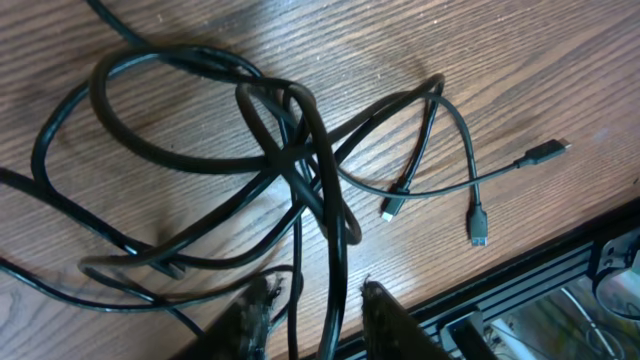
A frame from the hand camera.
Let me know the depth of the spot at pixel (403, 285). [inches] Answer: 11.8 inches
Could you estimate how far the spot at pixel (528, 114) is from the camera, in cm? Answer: 23.4 centimeters
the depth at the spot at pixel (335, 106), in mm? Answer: 193 millimeters
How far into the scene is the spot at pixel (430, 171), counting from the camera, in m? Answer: 0.238 meters
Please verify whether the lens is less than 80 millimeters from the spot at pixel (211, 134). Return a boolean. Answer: false
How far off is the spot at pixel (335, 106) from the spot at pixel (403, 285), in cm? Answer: 19.0 centimeters
